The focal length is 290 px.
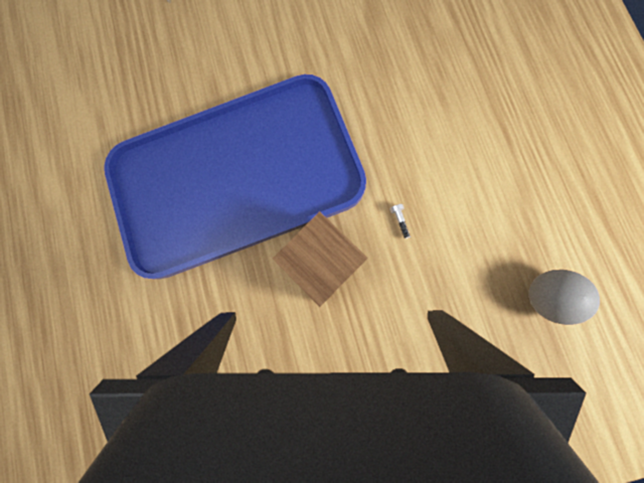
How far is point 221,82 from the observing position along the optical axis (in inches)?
10.79

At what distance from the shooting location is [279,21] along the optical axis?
11.02 inches

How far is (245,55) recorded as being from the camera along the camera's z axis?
0.28m

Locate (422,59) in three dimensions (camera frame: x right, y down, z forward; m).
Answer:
(0.092, -0.167, 0.266)

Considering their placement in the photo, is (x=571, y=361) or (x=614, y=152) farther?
(x=614, y=152)

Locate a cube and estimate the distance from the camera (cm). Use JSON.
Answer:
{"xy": [320, 259], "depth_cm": 19.8}

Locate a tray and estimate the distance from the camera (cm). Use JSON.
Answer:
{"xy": [232, 176], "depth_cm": 25.7}

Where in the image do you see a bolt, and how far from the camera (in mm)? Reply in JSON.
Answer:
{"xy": [400, 219], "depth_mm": 237}

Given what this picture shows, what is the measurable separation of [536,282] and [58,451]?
39.8 centimetres

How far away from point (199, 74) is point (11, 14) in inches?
8.57

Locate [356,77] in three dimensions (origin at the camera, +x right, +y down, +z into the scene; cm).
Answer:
(3.2, -15.1, 26.7)

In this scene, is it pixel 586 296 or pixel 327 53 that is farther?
pixel 327 53

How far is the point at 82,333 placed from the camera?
0.812 ft

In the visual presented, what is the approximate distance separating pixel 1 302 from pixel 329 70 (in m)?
0.36

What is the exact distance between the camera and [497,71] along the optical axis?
26.0 centimetres

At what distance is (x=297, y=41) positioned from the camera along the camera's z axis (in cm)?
27.6

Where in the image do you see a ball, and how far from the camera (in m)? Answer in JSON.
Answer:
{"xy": [564, 297], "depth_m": 0.196}

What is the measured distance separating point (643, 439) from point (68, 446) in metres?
0.44

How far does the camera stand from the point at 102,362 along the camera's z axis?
24.3 cm

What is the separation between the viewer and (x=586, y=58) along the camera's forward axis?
0.26m

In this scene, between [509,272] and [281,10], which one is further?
[281,10]
